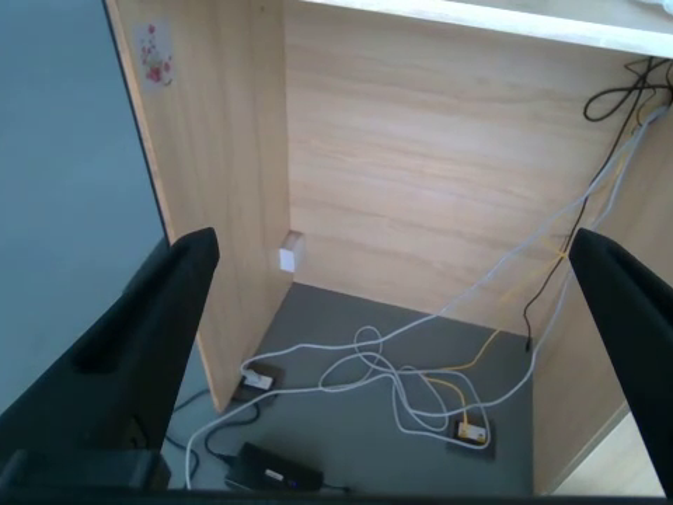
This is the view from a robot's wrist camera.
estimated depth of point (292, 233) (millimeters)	1317
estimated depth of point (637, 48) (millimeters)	388
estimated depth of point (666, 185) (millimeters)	751
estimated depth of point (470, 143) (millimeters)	1013
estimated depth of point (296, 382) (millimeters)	1224
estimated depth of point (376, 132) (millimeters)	1059
